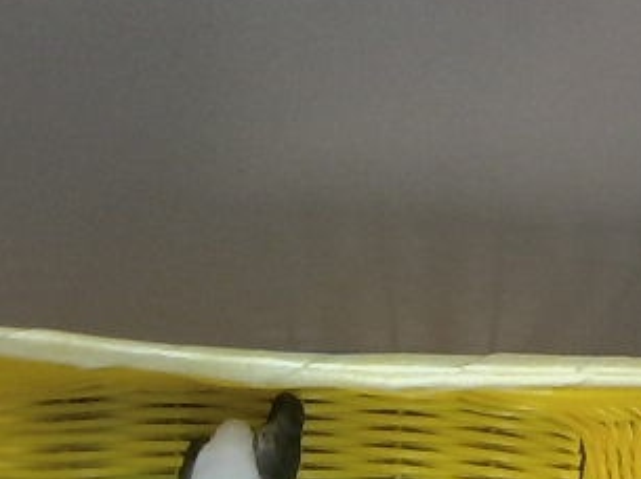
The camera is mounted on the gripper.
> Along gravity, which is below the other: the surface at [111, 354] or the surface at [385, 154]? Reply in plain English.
The surface at [385, 154] is lower.
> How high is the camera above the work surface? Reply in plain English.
It's 353 millimetres up.
